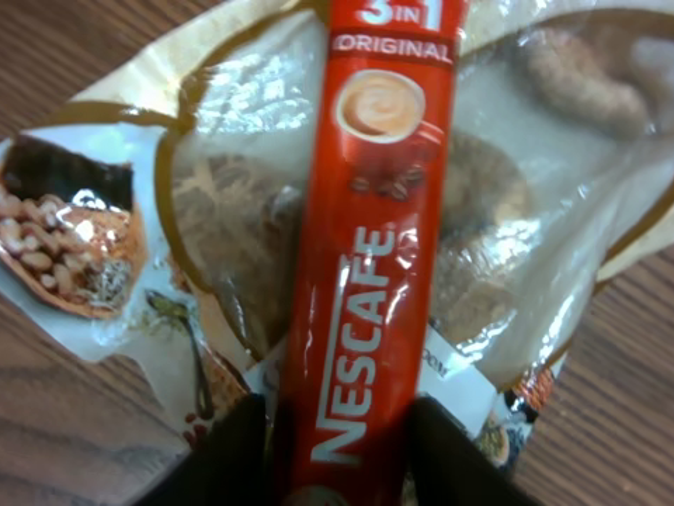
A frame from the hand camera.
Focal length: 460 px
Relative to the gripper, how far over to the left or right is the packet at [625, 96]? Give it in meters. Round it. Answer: That's 0.07 m to the right.
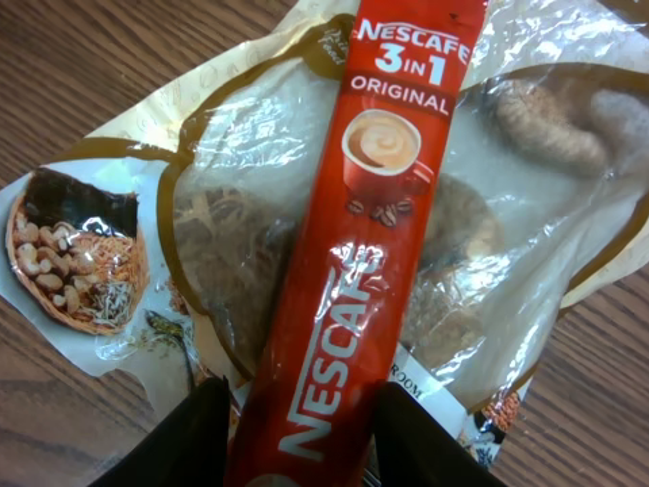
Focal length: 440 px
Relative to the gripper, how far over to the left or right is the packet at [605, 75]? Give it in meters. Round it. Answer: That's 0.08 m to the right.
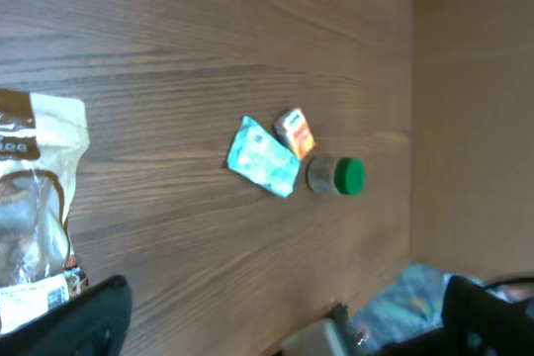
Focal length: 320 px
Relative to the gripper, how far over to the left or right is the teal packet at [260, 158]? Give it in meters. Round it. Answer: That's 0.03 m to the left.
